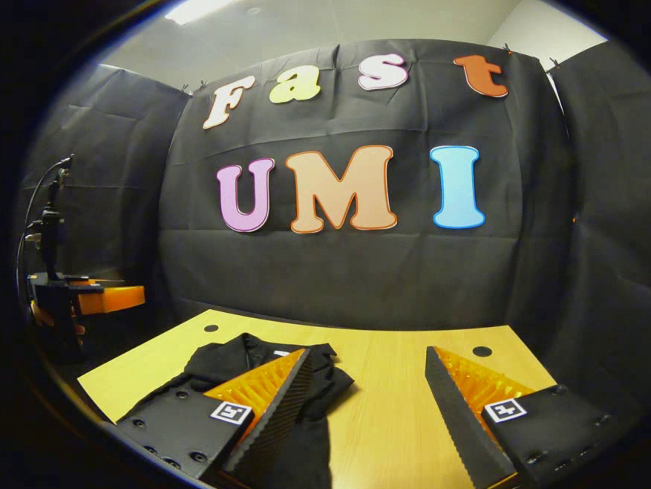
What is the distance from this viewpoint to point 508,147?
549 mm

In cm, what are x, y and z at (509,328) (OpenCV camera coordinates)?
(57.2, 29.2, 56.5)

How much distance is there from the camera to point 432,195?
2.174 feet

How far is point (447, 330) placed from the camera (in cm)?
67.1

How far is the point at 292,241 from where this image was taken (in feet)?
2.73

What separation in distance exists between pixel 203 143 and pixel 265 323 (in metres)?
0.97

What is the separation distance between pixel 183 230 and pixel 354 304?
88.4 cm

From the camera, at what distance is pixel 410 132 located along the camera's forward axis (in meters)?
0.66

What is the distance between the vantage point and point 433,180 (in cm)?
65.7

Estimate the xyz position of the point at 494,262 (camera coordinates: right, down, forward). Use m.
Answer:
(0.500, 0.051, 0.605)

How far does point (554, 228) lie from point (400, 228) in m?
0.52

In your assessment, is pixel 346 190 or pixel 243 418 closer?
pixel 243 418

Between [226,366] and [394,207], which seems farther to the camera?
[394,207]

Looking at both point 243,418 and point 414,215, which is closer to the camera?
point 243,418

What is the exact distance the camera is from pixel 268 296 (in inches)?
35.15

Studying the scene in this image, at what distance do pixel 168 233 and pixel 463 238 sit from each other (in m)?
1.32

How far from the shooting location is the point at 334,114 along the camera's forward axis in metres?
0.76
